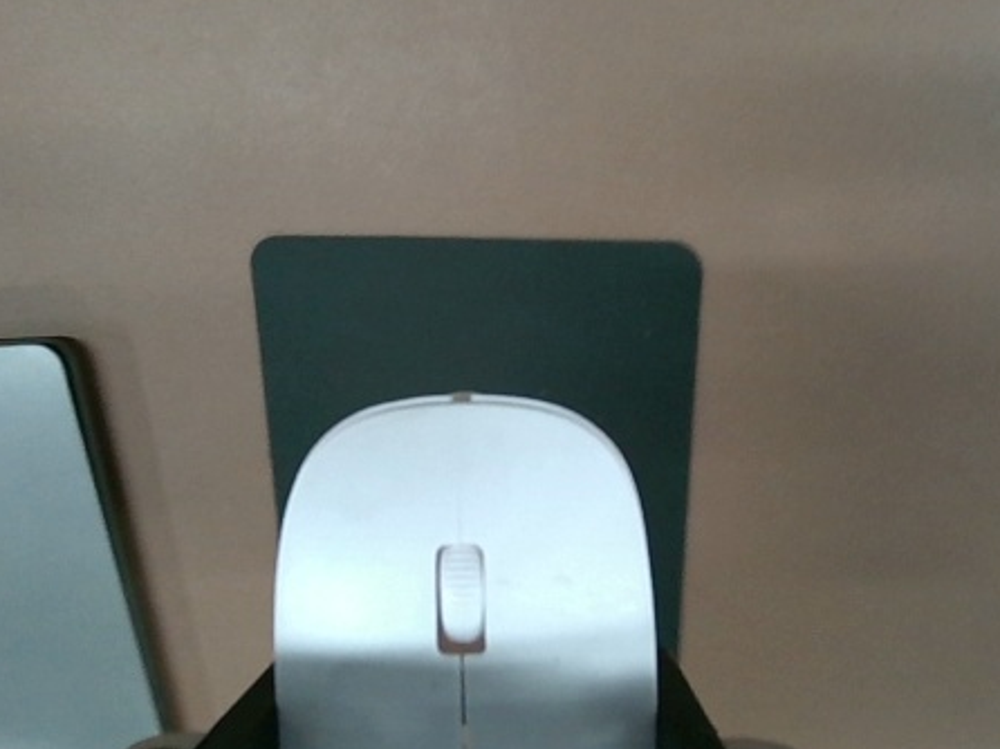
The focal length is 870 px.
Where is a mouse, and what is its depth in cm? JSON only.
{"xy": [467, 678], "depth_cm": 12.6}
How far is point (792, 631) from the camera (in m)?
0.341
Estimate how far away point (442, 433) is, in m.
0.126
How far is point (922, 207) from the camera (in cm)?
28.6
